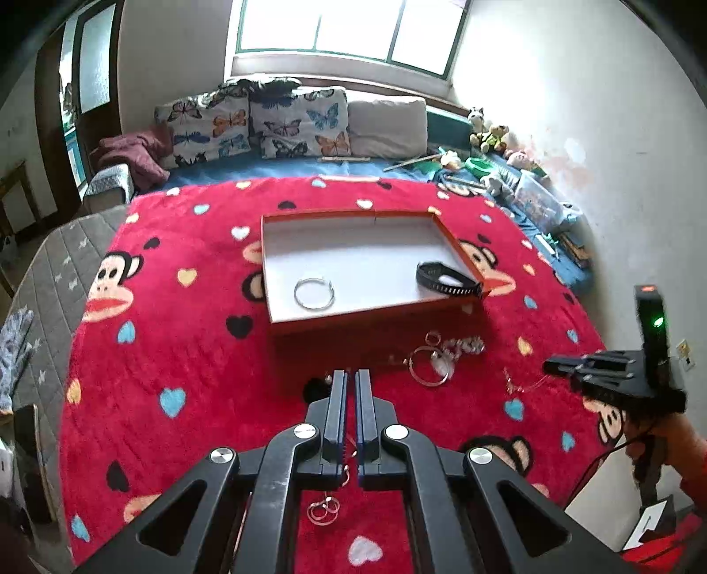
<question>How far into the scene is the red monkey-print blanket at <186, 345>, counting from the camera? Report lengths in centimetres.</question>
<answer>26.4</answer>
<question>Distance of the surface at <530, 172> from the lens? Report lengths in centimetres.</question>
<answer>137.8</answer>
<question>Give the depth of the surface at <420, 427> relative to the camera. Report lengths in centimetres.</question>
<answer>25.6</answer>
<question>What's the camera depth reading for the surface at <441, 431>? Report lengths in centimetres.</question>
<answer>25.6</answer>
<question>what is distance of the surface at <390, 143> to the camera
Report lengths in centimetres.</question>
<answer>153.9</answer>
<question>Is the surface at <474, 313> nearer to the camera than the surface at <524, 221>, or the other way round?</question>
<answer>surface at <474, 313></answer>
